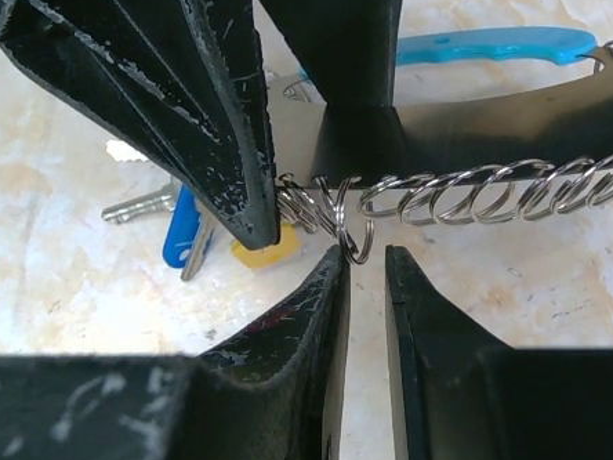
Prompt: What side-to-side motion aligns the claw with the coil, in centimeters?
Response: 5.1 cm to the right.

